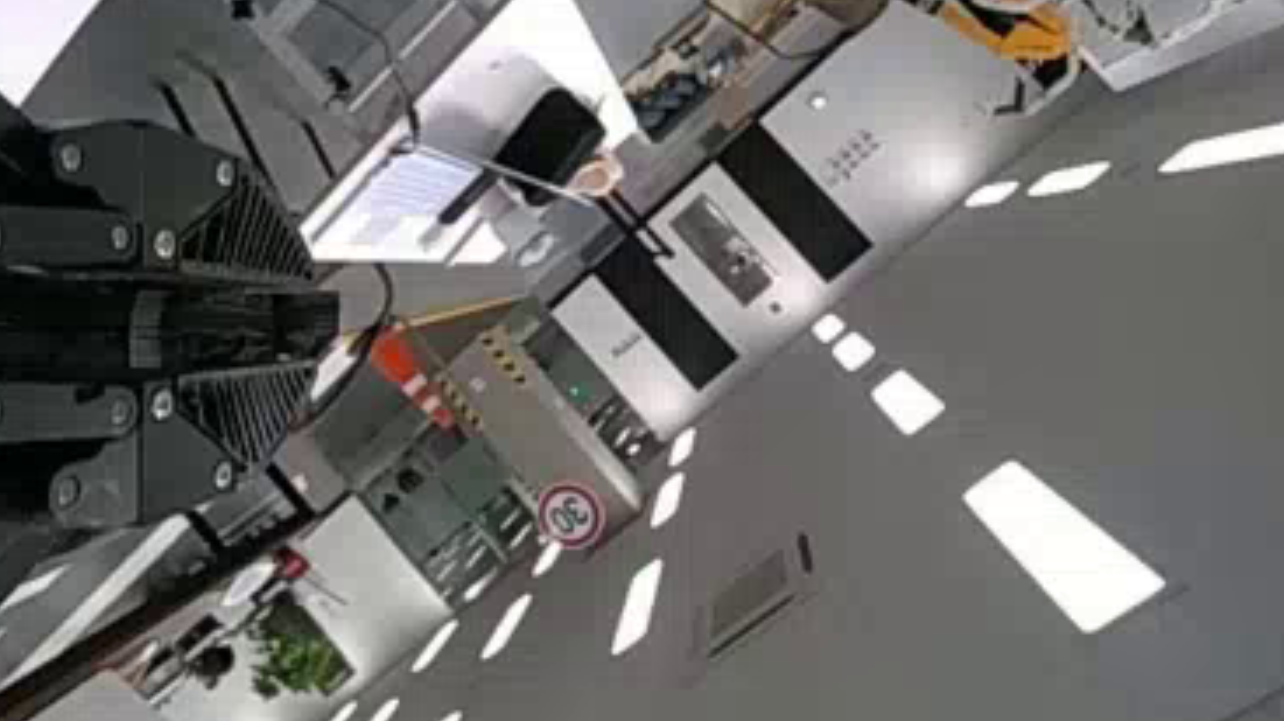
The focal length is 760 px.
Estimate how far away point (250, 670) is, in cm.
763.7
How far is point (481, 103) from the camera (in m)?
1.247
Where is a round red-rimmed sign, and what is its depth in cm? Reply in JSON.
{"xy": [572, 509], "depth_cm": 499.6}
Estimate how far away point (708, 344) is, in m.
9.840
